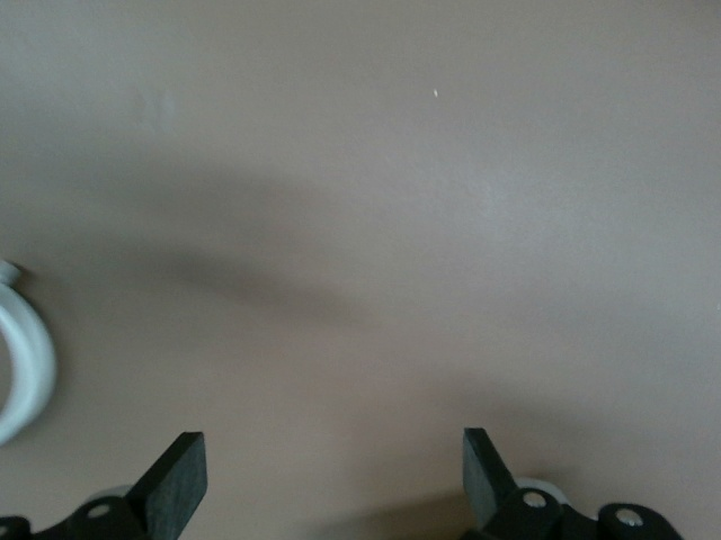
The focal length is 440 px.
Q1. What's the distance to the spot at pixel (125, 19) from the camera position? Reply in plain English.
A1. Close to 12.3 inches.

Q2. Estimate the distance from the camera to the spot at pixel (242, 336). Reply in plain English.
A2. It's about 14.7 inches away.

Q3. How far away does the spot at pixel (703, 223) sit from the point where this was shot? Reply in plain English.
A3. Somewhere near 14.9 inches.

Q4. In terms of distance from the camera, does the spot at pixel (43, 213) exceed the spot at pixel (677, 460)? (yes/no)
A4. No.

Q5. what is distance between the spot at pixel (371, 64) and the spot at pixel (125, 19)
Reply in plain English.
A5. 7.1 inches

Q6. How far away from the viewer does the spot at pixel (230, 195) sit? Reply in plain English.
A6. Roughly 13.6 inches.

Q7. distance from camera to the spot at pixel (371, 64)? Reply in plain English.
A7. It's roughly 13.1 inches from the lens.

